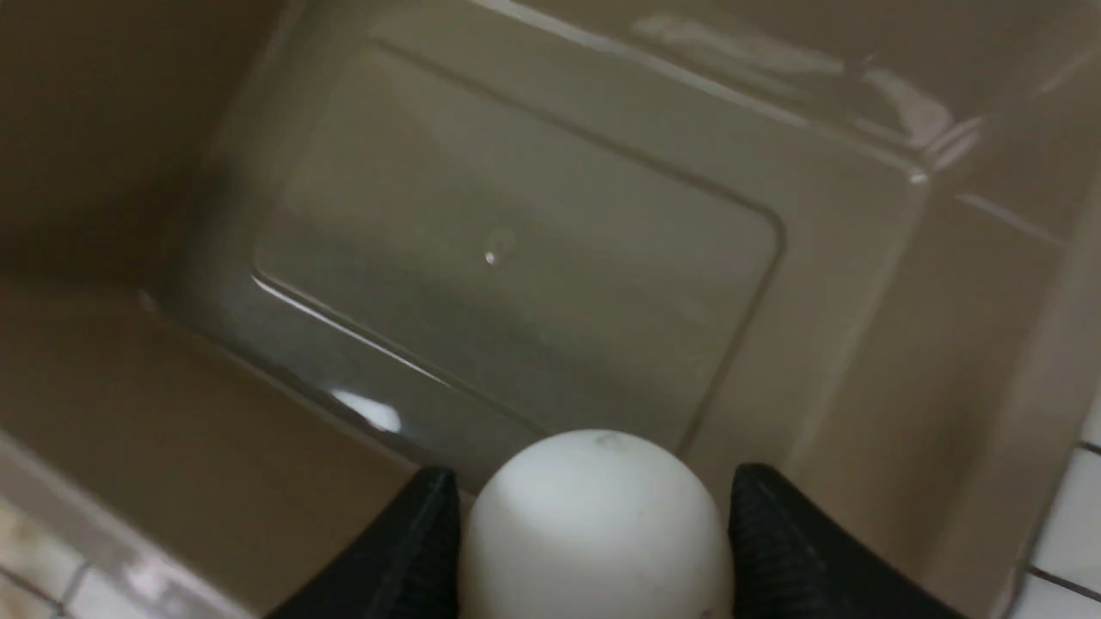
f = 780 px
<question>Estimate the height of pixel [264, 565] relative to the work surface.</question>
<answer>approx. 9.0 centimeters</answer>
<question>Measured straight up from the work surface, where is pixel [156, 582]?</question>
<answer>approx. 10.8 centimeters</answer>
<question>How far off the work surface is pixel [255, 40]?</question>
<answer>approx. 2.0 centimeters</answer>
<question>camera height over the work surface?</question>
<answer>approx. 27.9 centimeters</answer>
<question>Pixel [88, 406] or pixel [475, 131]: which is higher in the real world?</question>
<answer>pixel [88, 406]</answer>
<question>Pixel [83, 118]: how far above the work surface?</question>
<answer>approx. 6.7 centimeters</answer>
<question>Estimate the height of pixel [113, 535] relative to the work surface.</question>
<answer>approx. 10.8 centimeters</answer>
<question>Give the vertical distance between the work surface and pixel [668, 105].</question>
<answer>approx. 0.0 centimeters</answer>
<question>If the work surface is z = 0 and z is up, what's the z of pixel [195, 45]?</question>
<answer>approx. 4.2 centimeters</answer>
